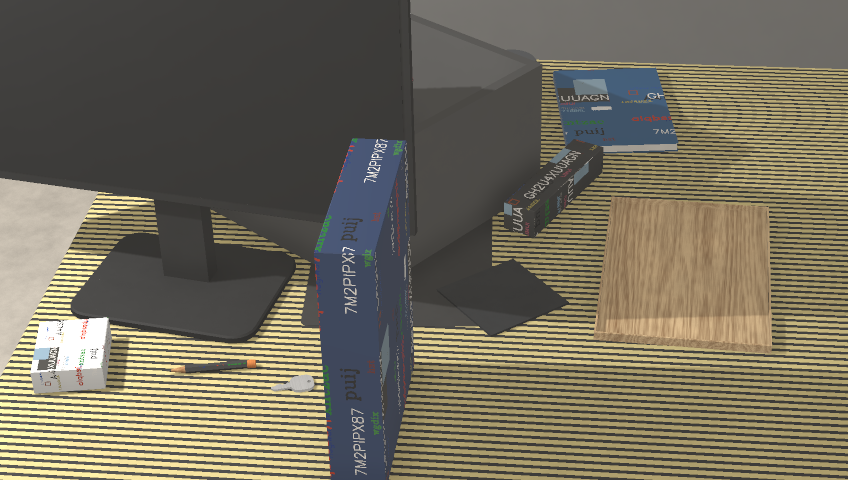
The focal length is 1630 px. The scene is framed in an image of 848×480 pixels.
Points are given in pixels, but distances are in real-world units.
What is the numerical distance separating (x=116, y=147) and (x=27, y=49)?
0.138 metres

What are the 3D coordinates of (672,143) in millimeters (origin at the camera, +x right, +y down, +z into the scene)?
(315, -122, 2063)

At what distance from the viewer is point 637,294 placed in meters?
1.805

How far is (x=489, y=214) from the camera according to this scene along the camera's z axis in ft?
6.375

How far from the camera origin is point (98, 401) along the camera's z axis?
65.94 inches

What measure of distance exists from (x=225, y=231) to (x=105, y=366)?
0.958ft

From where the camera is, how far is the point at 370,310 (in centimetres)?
143.3

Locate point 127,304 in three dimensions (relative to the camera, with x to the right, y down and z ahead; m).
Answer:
(-0.328, 0.071, 1.800)

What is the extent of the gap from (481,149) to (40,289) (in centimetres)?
167.9

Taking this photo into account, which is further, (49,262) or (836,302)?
(49,262)

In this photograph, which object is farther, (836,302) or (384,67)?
(836,302)

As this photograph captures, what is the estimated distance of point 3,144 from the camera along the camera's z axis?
1.794m

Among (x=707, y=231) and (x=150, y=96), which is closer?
(x=150, y=96)

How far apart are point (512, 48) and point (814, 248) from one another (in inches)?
25.12

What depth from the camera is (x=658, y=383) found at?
5.504ft

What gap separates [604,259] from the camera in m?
1.852

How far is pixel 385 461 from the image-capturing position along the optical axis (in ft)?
5.035
